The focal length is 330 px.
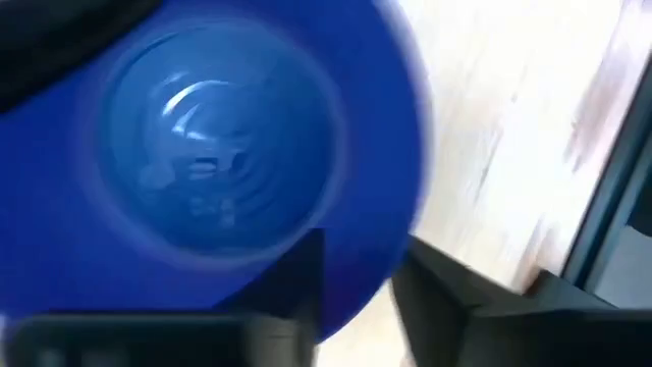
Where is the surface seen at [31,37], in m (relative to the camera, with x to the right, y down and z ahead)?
(-0.098, -0.049, 0.107)

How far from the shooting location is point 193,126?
0.122 meters

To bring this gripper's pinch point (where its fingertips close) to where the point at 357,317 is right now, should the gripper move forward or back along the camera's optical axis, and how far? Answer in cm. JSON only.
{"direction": "forward", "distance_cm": 4.1}

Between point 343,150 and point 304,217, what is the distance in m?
0.030

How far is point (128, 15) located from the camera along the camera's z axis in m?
0.112

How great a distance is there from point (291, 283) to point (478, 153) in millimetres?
111

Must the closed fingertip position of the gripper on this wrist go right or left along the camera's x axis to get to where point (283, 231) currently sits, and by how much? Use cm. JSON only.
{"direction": "left", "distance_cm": 2.7}

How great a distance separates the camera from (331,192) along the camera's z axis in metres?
0.125

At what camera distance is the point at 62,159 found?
11.1 centimetres

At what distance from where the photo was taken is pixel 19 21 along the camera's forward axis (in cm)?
11.1

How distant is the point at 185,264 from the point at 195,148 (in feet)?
0.144

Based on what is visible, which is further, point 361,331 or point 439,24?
point 361,331

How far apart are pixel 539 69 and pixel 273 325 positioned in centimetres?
15.4

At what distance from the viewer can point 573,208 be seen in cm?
15.4

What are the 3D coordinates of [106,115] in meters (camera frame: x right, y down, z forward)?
(-0.079, -0.025, 0.116)

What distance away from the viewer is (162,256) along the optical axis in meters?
0.122

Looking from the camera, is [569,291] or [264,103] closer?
[264,103]

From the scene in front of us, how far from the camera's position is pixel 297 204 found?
5.03 inches

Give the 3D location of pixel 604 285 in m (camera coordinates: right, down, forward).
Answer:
(0.133, 0.047, 0.157)

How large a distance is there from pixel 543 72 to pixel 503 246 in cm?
7.8

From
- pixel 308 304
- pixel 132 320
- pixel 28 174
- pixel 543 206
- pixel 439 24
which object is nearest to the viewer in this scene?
pixel 132 320

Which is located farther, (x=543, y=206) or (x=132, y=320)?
(x=543, y=206)

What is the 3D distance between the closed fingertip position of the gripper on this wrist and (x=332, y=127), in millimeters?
43

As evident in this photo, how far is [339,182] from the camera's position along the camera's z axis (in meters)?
0.122

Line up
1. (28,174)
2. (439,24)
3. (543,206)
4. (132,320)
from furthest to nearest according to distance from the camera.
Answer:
(543,206), (439,24), (28,174), (132,320)

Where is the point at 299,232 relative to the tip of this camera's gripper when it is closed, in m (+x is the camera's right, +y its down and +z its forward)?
(-0.021, -0.001, 0.018)

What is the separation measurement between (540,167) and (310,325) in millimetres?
132
